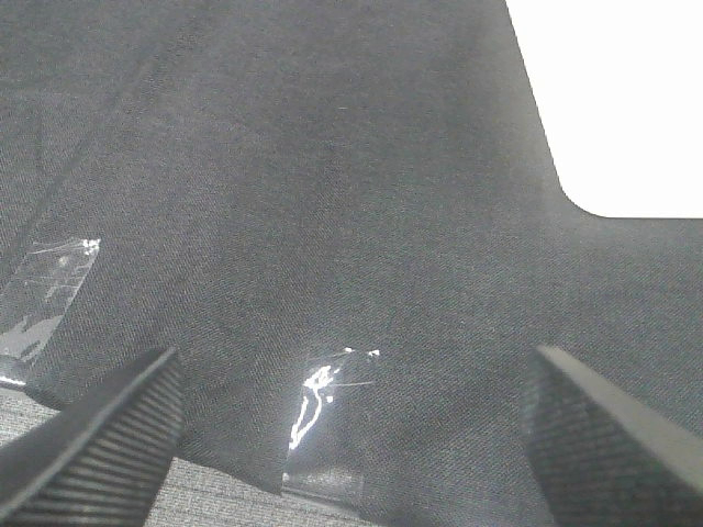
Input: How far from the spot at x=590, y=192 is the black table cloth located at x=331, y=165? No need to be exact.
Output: 21cm
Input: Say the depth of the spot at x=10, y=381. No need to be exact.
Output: 34cm
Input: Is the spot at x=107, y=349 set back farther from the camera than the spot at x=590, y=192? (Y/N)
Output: N
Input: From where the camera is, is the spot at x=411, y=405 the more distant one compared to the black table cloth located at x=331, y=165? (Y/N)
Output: N
